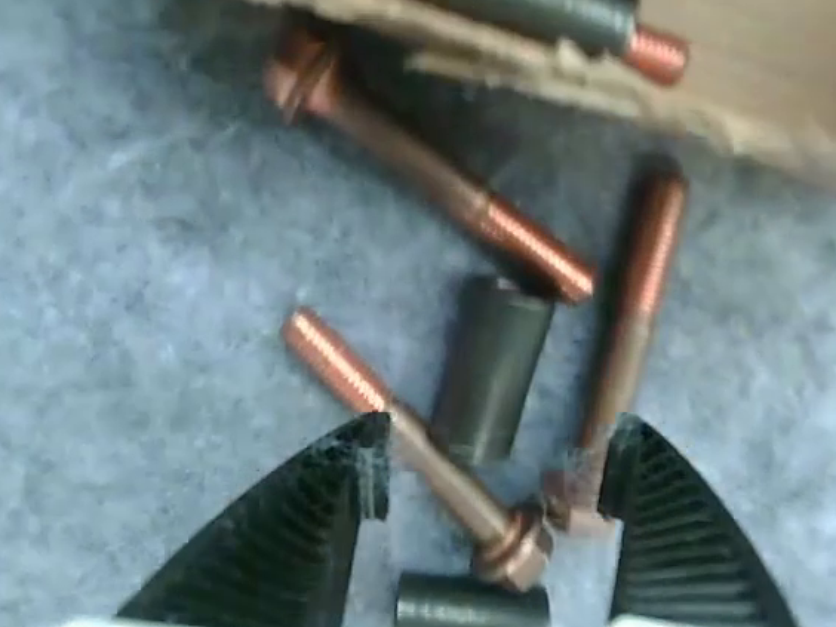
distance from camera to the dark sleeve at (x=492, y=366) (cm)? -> Around 13.1 cm
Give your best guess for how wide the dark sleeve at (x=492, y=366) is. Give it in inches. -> Around 0.7 in
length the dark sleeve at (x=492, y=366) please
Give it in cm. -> Around 3.8 cm
